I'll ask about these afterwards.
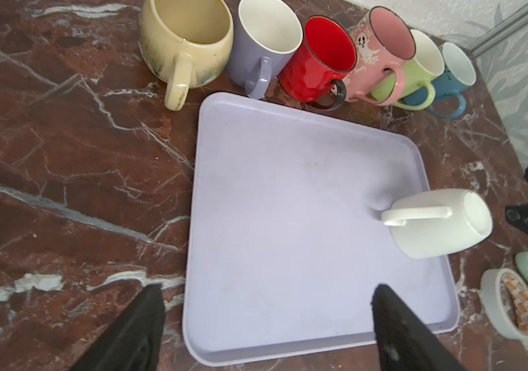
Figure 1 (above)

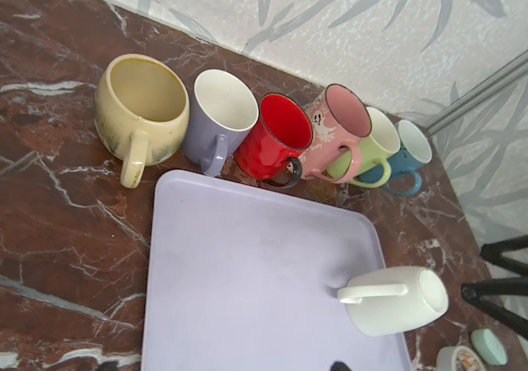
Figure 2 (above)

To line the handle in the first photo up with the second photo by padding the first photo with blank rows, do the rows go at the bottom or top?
top
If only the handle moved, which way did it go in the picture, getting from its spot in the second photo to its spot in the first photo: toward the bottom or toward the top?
toward the top
